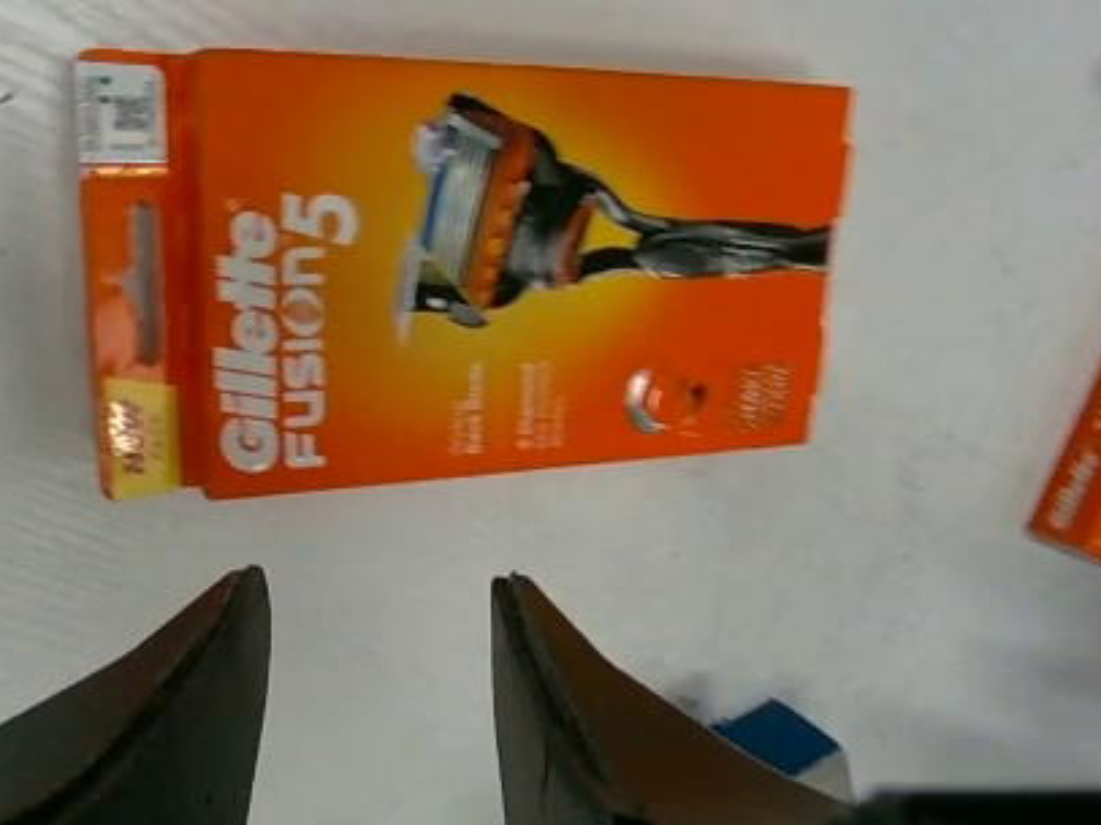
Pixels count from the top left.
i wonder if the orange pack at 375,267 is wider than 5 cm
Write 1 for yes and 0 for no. 1
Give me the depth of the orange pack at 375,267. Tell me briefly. Roughly 24.5 cm.
